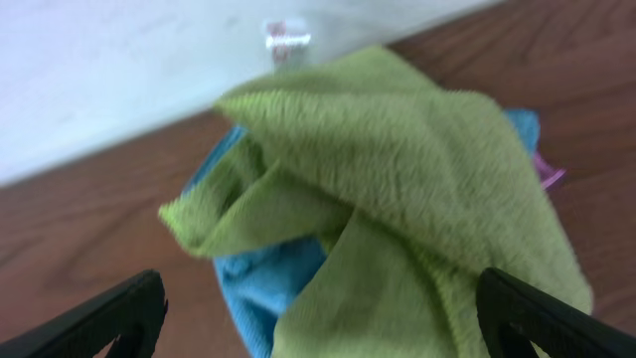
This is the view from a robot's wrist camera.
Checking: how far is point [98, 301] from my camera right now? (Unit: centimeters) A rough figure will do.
8 cm

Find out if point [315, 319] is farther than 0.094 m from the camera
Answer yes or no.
yes

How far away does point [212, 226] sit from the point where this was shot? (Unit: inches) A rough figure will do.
6 in

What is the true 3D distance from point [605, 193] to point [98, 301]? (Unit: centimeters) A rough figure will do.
28 cm

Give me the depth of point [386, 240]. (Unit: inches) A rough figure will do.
5 in

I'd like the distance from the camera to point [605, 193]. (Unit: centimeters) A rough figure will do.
21 cm

